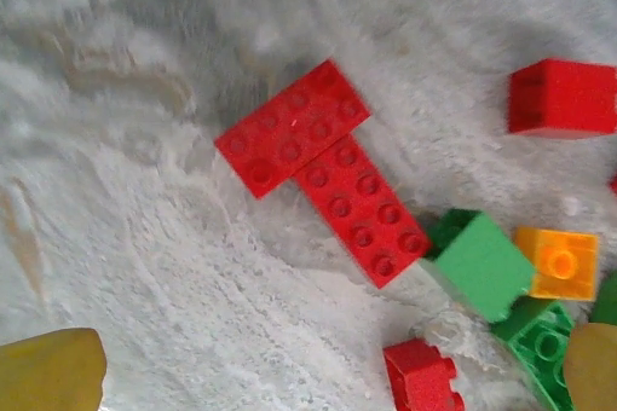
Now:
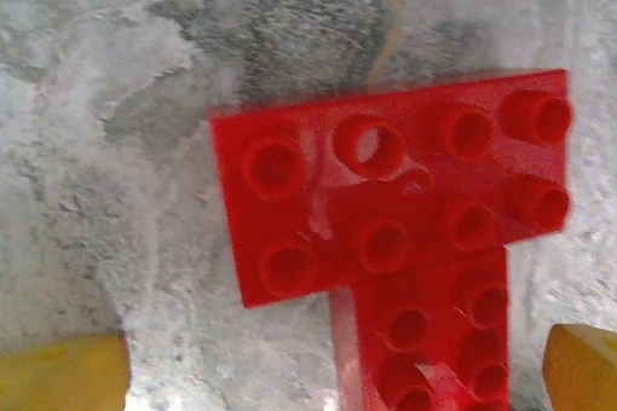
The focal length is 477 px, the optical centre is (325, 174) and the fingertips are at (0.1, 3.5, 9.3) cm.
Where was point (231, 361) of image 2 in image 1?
[277, 241]
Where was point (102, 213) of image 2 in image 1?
[198, 201]
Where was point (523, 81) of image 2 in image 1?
[312, 73]
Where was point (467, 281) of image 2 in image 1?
[339, 152]
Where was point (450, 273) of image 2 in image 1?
[332, 152]
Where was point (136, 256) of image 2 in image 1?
[218, 213]
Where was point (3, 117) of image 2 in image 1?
[151, 183]
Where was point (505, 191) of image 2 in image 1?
[332, 112]
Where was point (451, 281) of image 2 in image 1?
[333, 155]
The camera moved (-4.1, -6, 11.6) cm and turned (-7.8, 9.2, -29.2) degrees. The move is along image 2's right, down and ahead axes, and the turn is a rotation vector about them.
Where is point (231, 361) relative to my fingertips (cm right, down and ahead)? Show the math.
In image 1: (277, 241)
Lens distortion: small
Without the rotation = (277, 241) rotated by (7.8, -9.2, 29.2) degrees = (190, 127)
Shift in y = 127 − 361 = -234 px
Pixels from centre = 127 − 174 = -47 px
Depth = (focal length × move down − pixels from centre × move ahead) ÷ shift = (477 × (-6) − (-47) × 11.6) ÷ (-234) = (-2862 − (-545.2)) ÷ (-234) = -2316.8 ÷ (-234) = 9.9 cm
Right of the camera = (x − centre x) × depth ÷ focal length = (231 − 325) × 9.9 ÷ 477 = -2.0 cm
Down from the camera = (y − centre y) × depth ÷ focal length = (361 − 174) × 9.9 ÷ 477 = 3.9 cm
From the fingertips = (right, down, depth) − fingertips = (-2.0, 3.9, 9.9) − (0.1, 3.5, 9.3) = (-2.1, 0.4, 0.6) cm
Between the fingers? maybe
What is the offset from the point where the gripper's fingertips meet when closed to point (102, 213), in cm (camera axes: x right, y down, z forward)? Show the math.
In image 1: (198, 201)
Lens distortion: small
Without the rotation = (198, 201) rotated by (7.8, -9.2, 29.2) degrees = (133, 48)
Shift in y = 48 − 213 = -165 px
Pixels from centre = 48 − 174 = -126 px
Depth = (focal length × move down − pixels from centre × move ahead) ÷ shift = (477 × (-6) − (-126) × 11.6) ÷ (-165) = (-2862 − (-1461.6)) ÷ (-165) = -1400.4 ÷ (-165) = 8.5 cm
Right of the camera = (x − centre x) × depth ÷ focal length = (102 − 325) × 8.5 ÷ 477 = -4.0 cm
Down from the camera = (y − centre y) × depth ÷ focal length = (213 − 174) × 8.5 ÷ 477 = 0.7 cm
From the fingertips = (right, down, depth) − fingertips = (-4.0, 0.7, 8.5) − (0.1, 3.5, 9.3) = (-4.1, -2.8, -0.8) cm
Between the fingers? no
